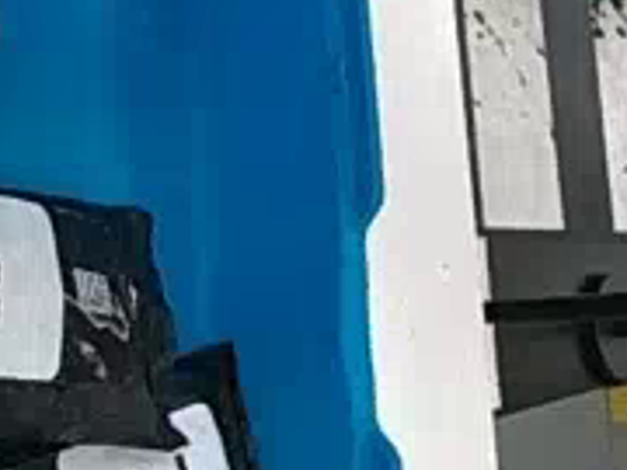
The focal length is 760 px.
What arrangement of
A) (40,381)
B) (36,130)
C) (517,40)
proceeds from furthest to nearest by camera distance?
(517,40), (36,130), (40,381)

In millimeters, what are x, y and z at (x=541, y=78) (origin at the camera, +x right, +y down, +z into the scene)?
(626, -435, 2145)

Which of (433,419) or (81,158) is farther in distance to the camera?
(433,419)

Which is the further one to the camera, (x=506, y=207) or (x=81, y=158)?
(x=506, y=207)

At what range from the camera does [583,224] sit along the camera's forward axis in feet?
7.262

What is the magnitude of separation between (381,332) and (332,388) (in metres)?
0.114

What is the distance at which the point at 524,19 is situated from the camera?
2123 mm

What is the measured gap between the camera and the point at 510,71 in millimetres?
2025

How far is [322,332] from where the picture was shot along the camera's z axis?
271 mm

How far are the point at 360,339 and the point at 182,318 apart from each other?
0.071 metres

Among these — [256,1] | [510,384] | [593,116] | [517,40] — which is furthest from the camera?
[593,116]

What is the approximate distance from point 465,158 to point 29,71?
10.54 inches

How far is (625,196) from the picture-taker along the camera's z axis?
7.959 feet

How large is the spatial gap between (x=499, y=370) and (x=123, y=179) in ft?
5.480

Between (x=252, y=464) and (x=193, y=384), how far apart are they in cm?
3.8

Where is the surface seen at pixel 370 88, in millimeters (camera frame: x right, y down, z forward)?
(20, -53, 277)

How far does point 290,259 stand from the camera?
0.281 metres

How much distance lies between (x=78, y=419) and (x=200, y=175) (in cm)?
12.2

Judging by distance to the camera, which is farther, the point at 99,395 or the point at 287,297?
the point at 287,297

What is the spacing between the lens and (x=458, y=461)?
1.352 ft

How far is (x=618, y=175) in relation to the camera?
241.7 cm

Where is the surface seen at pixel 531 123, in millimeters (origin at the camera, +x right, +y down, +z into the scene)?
(577, -298, 2070)

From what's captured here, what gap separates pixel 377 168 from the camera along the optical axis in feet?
0.904
